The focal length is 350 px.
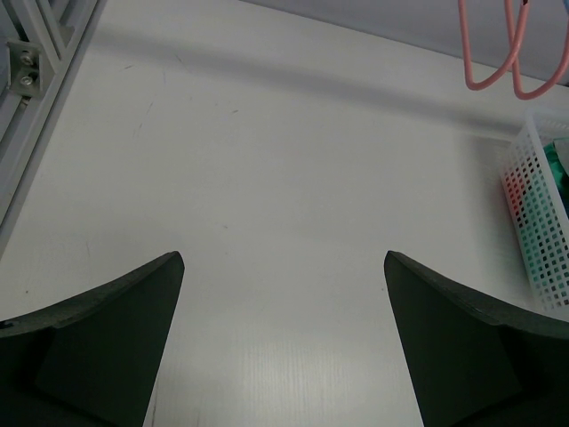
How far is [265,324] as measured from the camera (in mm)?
383

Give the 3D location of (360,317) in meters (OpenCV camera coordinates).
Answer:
(0.088, 0.116, 0.414)

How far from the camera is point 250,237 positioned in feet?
1.381

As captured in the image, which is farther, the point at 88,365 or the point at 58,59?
the point at 58,59

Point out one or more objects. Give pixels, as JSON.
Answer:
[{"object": "pink hangers", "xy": [481, 85]}]

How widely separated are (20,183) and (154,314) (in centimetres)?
35.8

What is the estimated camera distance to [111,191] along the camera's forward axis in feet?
1.320

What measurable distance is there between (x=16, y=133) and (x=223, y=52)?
0.308 metres

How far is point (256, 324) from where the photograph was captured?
0.380m

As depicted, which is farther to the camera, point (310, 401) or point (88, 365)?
point (310, 401)

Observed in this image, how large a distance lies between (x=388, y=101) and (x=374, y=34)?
190 mm

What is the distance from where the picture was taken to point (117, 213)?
39.3 cm

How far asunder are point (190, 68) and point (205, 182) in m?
0.196

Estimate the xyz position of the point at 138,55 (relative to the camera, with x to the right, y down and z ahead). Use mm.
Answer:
(-214, -235, 498)

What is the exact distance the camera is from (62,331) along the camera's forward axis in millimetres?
72

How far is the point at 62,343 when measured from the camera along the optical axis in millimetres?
71

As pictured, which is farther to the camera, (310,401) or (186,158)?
(186,158)

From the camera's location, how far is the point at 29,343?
0.062 m
